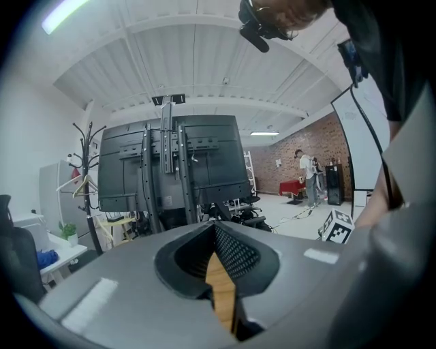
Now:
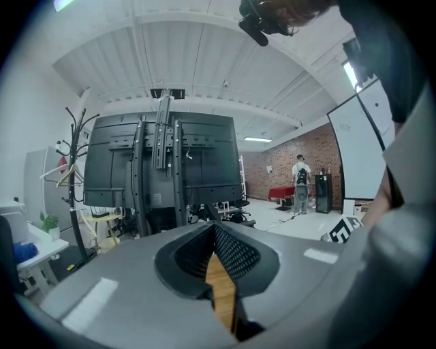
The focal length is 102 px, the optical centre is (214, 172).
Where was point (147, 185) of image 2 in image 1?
[158, 188]
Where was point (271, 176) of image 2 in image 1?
[281, 170]
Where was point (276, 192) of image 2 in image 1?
[286, 186]
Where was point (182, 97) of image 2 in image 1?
[183, 101]
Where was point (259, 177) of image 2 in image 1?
[268, 172]
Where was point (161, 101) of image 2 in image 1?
[163, 108]
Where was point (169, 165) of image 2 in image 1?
[176, 168]
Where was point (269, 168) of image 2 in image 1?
[278, 161]
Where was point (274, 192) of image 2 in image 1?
[285, 186]
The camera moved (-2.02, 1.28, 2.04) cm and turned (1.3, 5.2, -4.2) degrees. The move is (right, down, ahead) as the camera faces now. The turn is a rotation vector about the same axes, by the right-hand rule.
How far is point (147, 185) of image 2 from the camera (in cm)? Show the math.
Same point in image 1: (158, 188)
Lens distortion: too large to triangulate
Depth by eye: about 50.2 cm
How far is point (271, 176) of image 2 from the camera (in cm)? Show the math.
Same point in image 1: (281, 170)
Lens distortion: too large to triangulate
Depth by eye: about 391.2 cm
